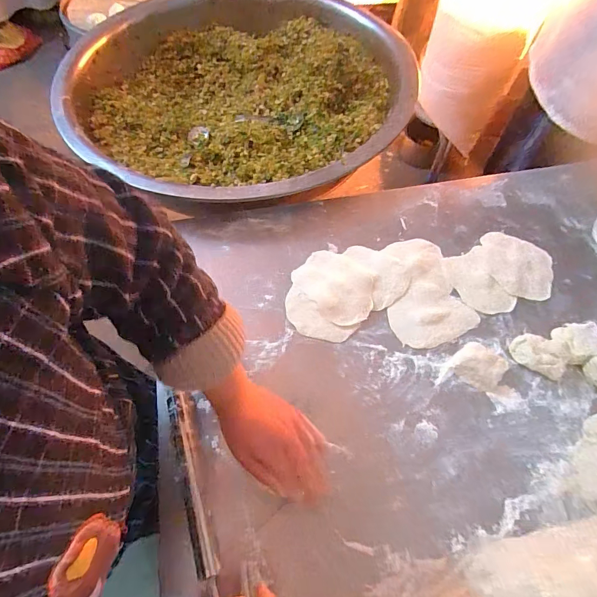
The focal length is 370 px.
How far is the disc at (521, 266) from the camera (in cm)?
56.4
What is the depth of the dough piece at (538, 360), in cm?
48.8
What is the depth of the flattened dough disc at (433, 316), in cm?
52.9
